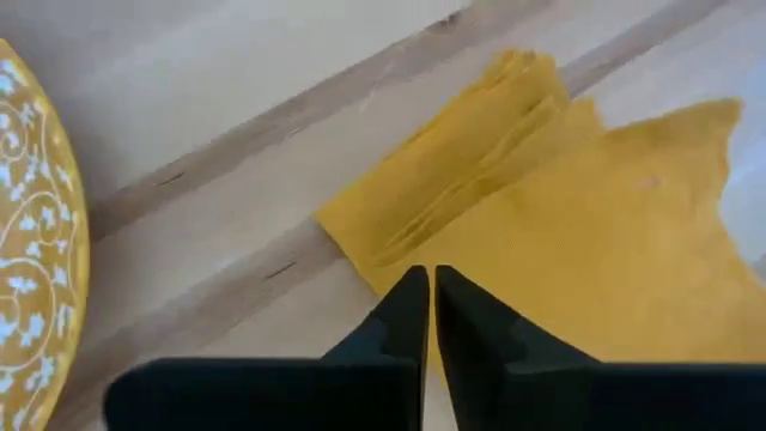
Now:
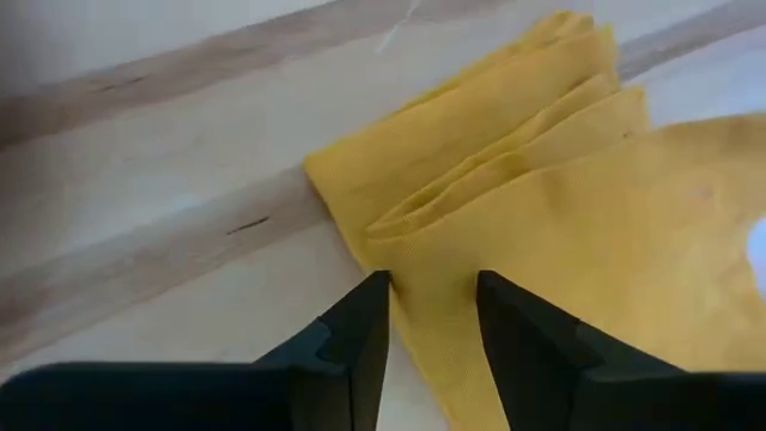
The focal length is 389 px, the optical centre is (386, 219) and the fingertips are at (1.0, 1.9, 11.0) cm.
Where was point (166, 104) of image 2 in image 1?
[205, 187]
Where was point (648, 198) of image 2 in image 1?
[602, 195]
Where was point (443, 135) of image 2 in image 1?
[423, 173]
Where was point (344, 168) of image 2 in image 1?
[347, 213]
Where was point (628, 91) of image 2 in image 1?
[576, 106]
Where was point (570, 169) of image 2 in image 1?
[527, 183]
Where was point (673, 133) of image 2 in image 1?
[614, 137]
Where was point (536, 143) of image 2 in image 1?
[502, 164]
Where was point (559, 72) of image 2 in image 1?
[512, 102]
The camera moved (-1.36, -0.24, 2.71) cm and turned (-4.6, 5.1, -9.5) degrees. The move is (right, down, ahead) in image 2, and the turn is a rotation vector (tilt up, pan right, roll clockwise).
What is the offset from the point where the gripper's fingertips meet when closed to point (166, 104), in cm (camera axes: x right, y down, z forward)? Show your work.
Same point in image 1: (205, 187)
Lens distortion: small
With the camera's turn undone = (205, 187) rotated by (4.6, -5.1, 9.5) degrees = (169, 119)
Disparity in y = 119 - 104 = 15 px
Pixels from centre = 119 - 219 = -100 px
Depth = (focal length * move down - pixels from centre * move ahead) / disparity = (389 * (-0.24) - (-100) * 2.71) / 15 = (-93.36 - (-271)) / 15 = 177.64 / 15 = 11.8 cm
Right of the camera = (x - centre x) * depth / focal length = (166 - 386) * 11.8 / 389 = -6.7 cm
Down from the camera = (y - centre y) * depth / focal length = (104 - 219) * 11.8 / 389 = -3.5 cm
Offset = (right, down, depth) - fingertips = (-6.7, -3.5, 11.8) - (1.0, 1.9, 11.0) = (-7.7, -5.4, 0.8) cm
Between the fingers? no
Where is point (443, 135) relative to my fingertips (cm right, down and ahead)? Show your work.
Same point in image 1: (423, 173)
Lens distortion: small
With the camera's turn undone = (423, 173) rotated by (4.6, -5.1, 9.5) degrees = (398, 145)
Disparity in x = 398 - 443 = -45 px
Pixels from centre = 398 - 386 = 12 px
Depth = (focal length * move right - pixels from centre * move ahead) / disparity = (389 * (-1.36) - 12 * 2.71) / (-45) = (-529.04 - 32.52) / (-45) = -561.56 / (-45) = 12.5 cm
Right of the camera = (x - centre x) * depth / focal length = (443 - 386) * 12.5 / 389 = 1.8 cm
Down from the camera = (y - centre y) * depth / focal length = (135 - 219) * 12.5 / 389 = -2.7 cm
Offset = (right, down, depth) - fingertips = (1.8, -2.7, 12.5) - (1.0, 1.9, 11.0) = (0.8, -4.6, 1.5) cm
Between the fingers? no
